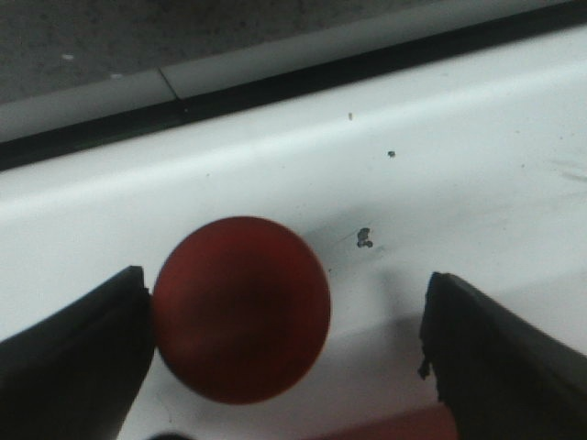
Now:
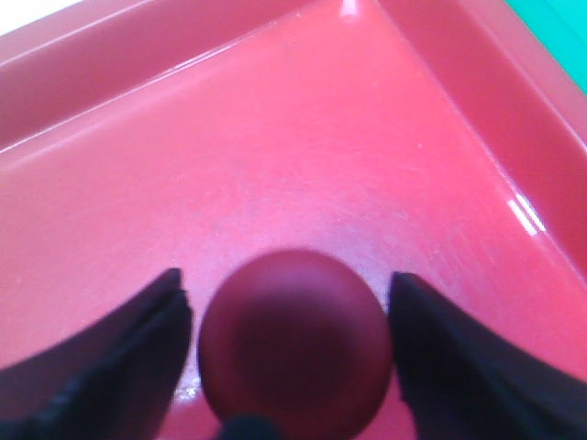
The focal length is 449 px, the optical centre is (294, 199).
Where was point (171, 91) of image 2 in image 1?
out of view
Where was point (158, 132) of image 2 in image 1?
out of view
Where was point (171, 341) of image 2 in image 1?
on the gripper
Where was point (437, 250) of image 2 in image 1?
out of view
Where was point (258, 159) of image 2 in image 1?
out of view
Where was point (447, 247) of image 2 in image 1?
out of view
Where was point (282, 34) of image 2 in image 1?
out of view
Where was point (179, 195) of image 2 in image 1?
out of view
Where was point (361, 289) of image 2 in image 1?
on the gripper
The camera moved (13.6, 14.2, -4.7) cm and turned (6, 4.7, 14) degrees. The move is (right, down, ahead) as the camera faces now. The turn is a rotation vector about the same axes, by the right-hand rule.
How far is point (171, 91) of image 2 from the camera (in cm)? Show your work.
Match in image 1: out of view, so can't triangulate
Estimated depth ≈ 19.1 cm
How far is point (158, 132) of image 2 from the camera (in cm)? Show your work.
Match in image 1: out of view, so can't triangulate
Estimated depth ≈ 18.5 cm
